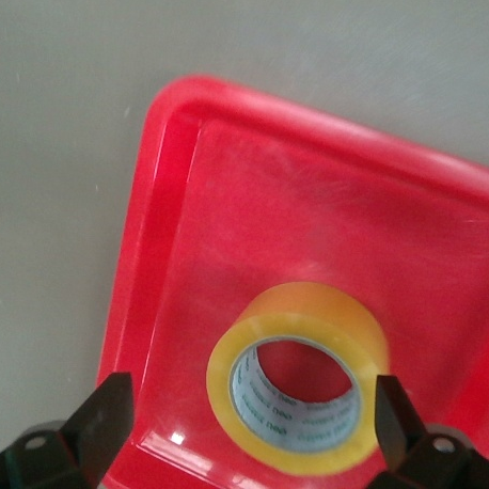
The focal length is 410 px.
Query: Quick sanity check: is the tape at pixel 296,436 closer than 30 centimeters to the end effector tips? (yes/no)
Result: Yes
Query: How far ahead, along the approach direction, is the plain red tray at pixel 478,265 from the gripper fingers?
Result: 9 centimeters
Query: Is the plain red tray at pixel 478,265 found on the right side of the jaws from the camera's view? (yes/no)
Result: Yes
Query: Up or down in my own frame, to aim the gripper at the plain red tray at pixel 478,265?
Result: Up
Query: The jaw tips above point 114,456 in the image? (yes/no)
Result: Yes
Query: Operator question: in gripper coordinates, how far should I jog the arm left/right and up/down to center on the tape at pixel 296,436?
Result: 2 centimeters to the right, then 9 centimeters down
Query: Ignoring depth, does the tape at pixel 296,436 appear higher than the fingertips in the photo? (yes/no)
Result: No
